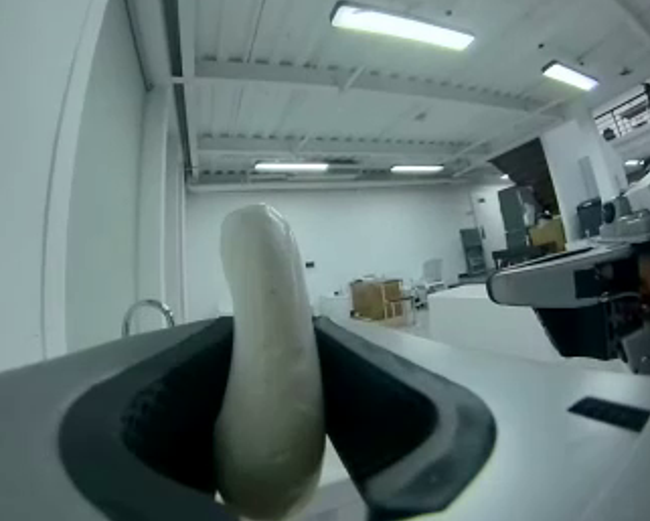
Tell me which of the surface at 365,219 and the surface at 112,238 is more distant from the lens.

Farther: the surface at 365,219

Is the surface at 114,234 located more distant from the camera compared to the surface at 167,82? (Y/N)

N

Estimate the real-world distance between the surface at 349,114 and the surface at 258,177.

About 8.1 ft apart.

